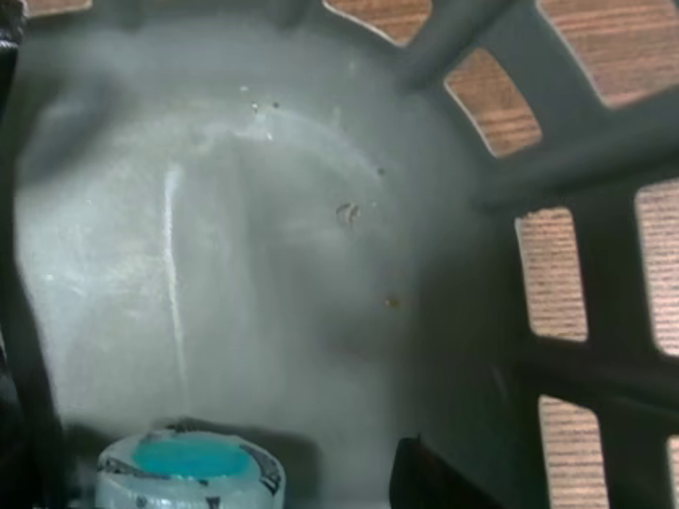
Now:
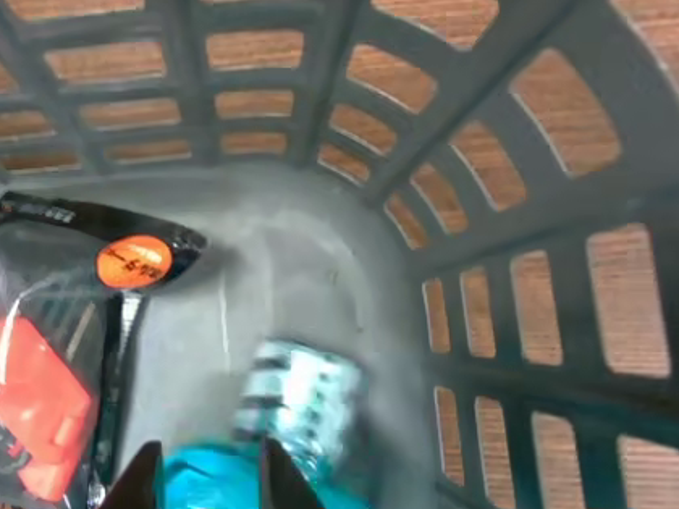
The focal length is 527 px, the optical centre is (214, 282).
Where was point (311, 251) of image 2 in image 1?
[310, 174]
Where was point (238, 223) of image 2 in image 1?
[188, 135]
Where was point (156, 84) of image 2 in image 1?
out of view
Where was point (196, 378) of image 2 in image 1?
[131, 393]
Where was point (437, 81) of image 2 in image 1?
out of view
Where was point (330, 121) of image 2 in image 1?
out of view
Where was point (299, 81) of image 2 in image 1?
out of view
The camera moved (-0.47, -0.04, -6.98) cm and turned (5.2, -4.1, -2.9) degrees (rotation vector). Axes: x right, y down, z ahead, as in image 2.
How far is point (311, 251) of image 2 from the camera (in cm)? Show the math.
Match in image 1: (310, 174)
Lens distortion: small
Without the rotation = (310, 174) rotated by (-5.2, 4.1, 2.9) degrees = (352, 228)
Disparity in x = 352 − 311 = 41 px
Pixels from centre = 352 − 214 = 138 px
Depth = (focal length × move right − pixels from centre × move ahead) ÷ disparity = (527 × (-0.47) − 138 × (-6.98)) ÷ 41 = (-247.69 − (-963.24)) ÷ 41 = 715.55 ÷ 41 = 17.5 cm
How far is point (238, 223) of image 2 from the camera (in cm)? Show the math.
Match in image 1: (188, 135)
Lens distortion: small
Without the rotation = (188, 135) rotated by (-5.2, 4.1, 2.9) degrees = (232, 185)
Disparity in y = 185 − 223 = -38 px
Pixels from centre = 185 − 282 = -97 px
Depth = (focal length × move down − pixels from centre × move ahead) ÷ disparity = (527 × (-0.04) − (-97) × (-6.98)) ÷ (-38) = (-21.08 − 677.06) ÷ (-38) = -698.14 ÷ (-38) = 18.4 cm
